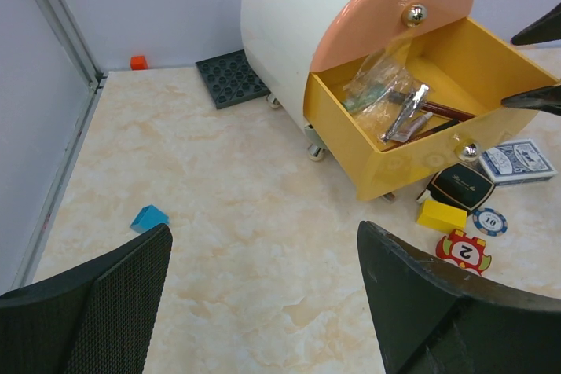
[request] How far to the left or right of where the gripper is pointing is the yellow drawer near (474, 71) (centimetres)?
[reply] Roughly 25.5 centimetres right for the yellow drawer near (474, 71).
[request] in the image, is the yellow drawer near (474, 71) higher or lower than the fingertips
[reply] In the image, the yellow drawer near (474, 71) appears higher than the fingertips.
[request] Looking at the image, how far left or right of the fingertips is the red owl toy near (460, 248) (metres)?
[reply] Just about 0.229 metres right.
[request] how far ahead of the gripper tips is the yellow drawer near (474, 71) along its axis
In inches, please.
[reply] 11.3 inches in the pointing direction.
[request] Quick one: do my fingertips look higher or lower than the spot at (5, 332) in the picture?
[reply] In the picture, the fingertips appear higher than the spot at (5, 332).
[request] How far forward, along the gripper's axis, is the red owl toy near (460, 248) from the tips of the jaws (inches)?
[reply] Approx. 4.6 inches.
